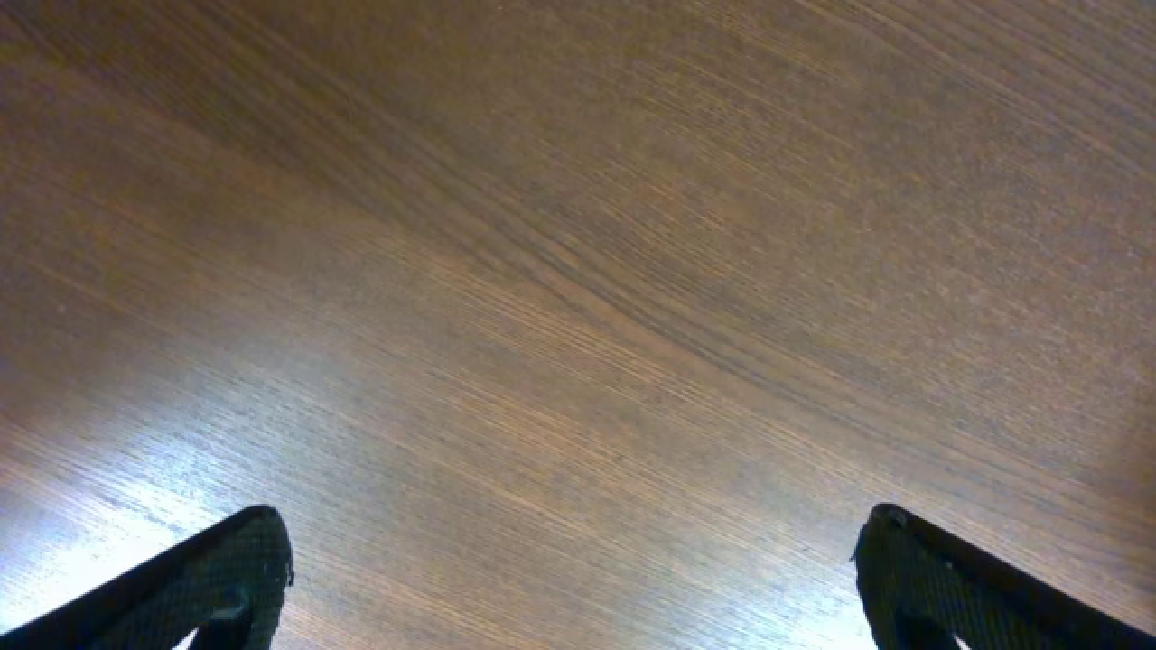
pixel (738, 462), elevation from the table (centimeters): 0.0
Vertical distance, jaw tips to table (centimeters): 19.2
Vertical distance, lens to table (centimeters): 28.1
